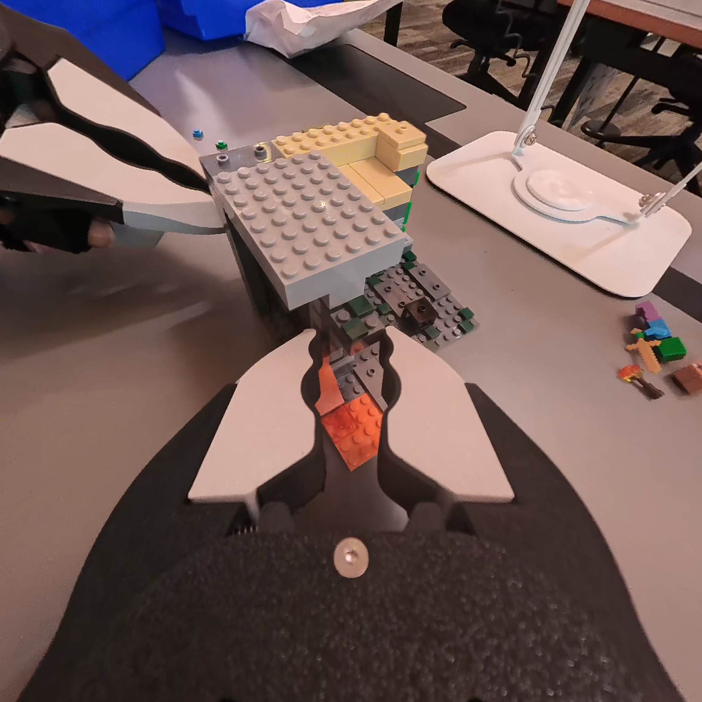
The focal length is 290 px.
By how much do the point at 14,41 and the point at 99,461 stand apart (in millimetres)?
189

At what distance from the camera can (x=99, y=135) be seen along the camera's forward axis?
0.461ft

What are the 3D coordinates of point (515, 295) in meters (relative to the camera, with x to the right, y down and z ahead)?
(0.127, -0.043, 0.227)

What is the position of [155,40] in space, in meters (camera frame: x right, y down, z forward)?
(-0.258, -0.410, 0.390)

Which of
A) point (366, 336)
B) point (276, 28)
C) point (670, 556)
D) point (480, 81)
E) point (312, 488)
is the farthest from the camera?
point (480, 81)

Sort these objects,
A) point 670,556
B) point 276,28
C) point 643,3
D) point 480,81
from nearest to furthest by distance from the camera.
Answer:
point 670,556 < point 276,28 < point 643,3 < point 480,81

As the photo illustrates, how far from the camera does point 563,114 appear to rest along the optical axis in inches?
56.08

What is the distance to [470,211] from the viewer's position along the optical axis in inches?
10.91

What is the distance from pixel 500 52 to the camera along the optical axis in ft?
5.404

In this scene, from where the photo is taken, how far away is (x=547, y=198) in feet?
0.901

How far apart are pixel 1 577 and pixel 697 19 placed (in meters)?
1.829

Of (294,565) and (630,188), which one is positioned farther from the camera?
(630,188)

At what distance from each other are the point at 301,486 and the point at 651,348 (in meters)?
0.251

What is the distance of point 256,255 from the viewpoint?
11.0cm

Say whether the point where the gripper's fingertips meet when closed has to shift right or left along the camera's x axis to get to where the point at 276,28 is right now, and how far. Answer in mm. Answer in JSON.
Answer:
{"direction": "left", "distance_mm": 97}

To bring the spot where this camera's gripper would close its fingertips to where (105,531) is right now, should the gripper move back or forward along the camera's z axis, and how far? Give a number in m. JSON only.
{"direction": "back", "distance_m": 0.087}

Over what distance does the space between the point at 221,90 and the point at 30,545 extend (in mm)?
475

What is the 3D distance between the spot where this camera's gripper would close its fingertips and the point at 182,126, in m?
0.341

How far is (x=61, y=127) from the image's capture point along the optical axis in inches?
5.00

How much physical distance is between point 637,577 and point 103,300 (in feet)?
1.114

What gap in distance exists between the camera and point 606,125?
6.517 ft

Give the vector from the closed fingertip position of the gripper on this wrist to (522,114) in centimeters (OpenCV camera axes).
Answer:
(22.8, -30.6, 24.7)

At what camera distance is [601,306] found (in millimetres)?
227

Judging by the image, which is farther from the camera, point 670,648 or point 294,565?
point 670,648

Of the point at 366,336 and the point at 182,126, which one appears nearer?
the point at 366,336

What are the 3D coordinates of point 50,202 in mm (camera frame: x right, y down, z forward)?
(-124, -61, 121)

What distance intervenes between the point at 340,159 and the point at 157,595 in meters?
0.159
